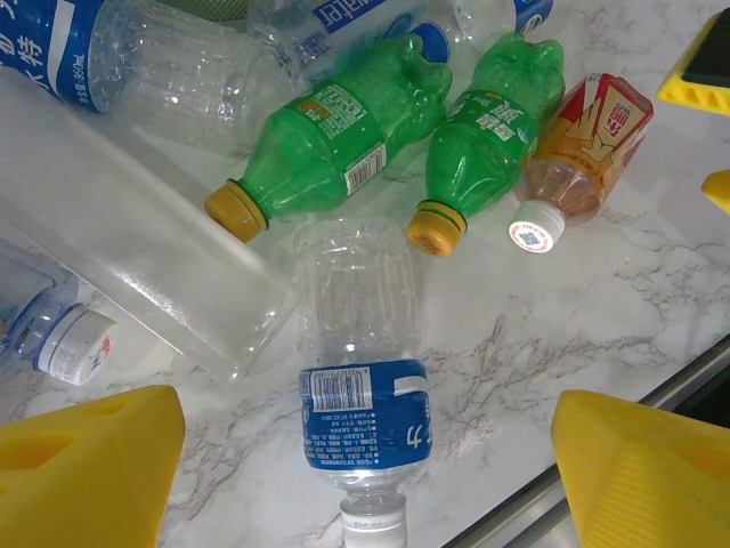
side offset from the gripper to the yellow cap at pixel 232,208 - left: 0.068m
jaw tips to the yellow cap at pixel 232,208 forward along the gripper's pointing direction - 0.138m
